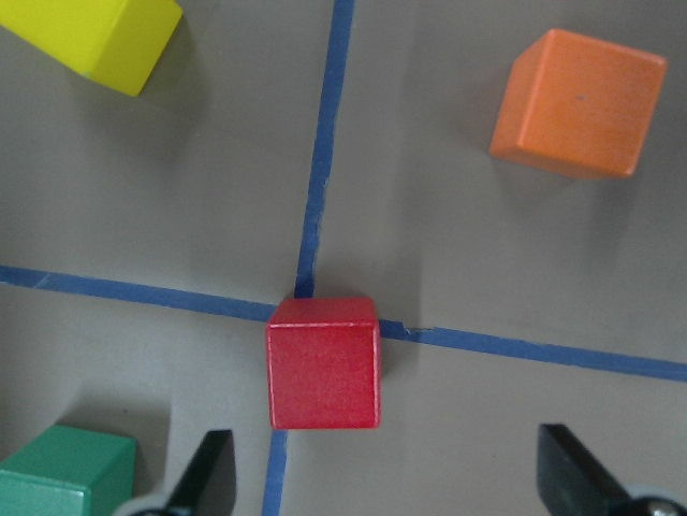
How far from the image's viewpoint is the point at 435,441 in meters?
0.269

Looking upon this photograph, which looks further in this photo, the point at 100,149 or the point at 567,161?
the point at 100,149

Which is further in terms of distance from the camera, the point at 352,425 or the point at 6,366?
the point at 6,366

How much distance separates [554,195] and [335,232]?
11.2 centimetres

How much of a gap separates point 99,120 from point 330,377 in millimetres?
174

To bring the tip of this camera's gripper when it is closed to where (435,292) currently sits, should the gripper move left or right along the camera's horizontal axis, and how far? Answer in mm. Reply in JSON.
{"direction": "right", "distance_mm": 35}

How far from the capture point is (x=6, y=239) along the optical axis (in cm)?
26.4

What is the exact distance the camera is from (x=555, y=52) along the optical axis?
0.642 feet

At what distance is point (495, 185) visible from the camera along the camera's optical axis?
251mm

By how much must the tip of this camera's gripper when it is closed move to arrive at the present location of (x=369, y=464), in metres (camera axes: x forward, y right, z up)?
(0.111, 0.001, -0.054)

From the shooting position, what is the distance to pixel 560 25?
0.240 m

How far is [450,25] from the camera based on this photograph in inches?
9.50

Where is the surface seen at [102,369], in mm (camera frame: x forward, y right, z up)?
(270, -132, -59)

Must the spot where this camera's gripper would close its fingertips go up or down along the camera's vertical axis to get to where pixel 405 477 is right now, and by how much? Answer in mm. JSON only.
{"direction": "down", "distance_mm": 61}

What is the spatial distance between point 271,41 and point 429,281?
5.66 inches

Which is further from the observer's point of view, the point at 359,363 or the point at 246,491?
the point at 246,491

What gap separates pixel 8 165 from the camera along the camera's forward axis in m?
0.259

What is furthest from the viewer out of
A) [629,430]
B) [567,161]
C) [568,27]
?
[629,430]

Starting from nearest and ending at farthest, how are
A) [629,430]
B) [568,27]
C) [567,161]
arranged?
[567,161]
[568,27]
[629,430]

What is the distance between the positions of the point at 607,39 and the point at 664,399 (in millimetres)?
187

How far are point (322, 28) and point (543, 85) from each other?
110mm

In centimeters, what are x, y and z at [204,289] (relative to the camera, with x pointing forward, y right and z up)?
(26.3, -7.4, -1.6)

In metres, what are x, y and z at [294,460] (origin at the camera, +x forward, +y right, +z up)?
(0.273, -0.027, -0.110)

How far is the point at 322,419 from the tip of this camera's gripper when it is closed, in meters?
0.061

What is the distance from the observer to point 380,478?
0.272 meters

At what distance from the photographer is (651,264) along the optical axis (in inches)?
9.99

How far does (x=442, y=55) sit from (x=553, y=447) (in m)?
0.186
